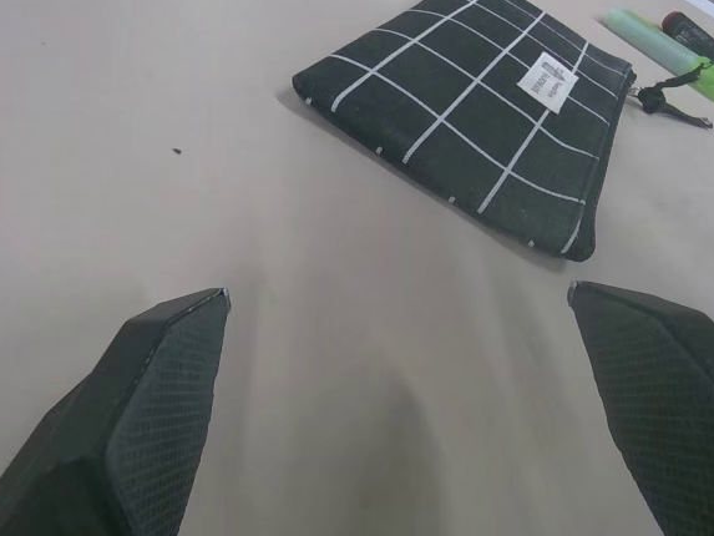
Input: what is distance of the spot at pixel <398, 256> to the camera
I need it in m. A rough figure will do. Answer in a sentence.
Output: The distance from the camera to the spot at pixel <398, 256> is 0.16 metres.
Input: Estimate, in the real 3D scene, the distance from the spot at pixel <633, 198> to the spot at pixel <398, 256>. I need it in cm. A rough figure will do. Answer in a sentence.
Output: The distance from the spot at pixel <633, 198> to the spot at pixel <398, 256> is 15 centimetres.
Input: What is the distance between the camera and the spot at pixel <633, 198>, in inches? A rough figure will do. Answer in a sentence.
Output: Measured from the camera, the spot at pixel <633, 198> is 9 inches away.
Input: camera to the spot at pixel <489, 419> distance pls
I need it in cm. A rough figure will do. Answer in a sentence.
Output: Relative to the camera, the spot at pixel <489, 419> sits at a depth of 13 centimetres.
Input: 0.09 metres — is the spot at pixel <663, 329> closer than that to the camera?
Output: yes
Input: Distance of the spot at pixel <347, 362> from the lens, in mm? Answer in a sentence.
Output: Measured from the camera, the spot at pixel <347, 362> is 126 millimetres away.
